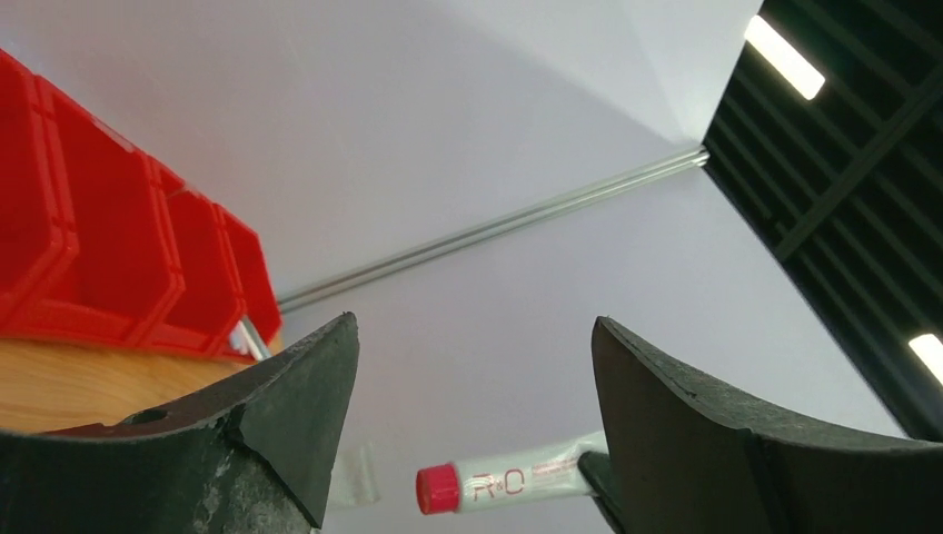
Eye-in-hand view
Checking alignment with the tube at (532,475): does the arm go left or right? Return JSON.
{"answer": "right"}
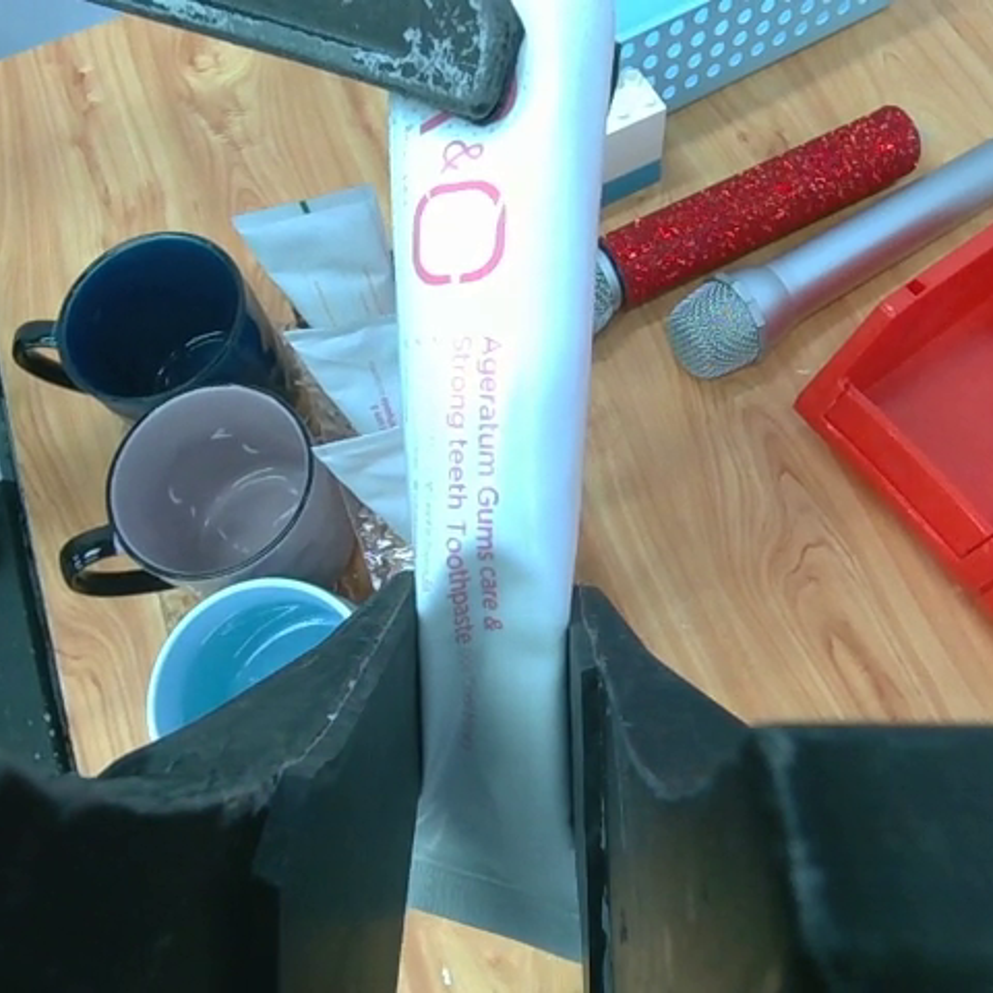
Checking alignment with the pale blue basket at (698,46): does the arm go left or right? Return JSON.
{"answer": "right"}
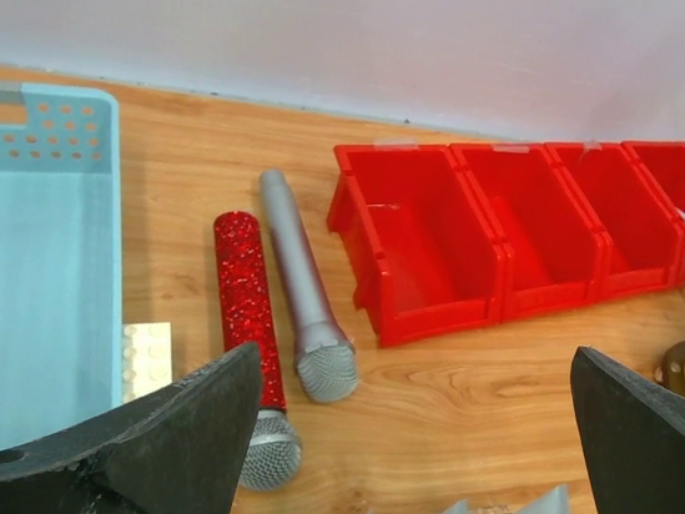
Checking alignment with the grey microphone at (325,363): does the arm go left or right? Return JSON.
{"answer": "left"}
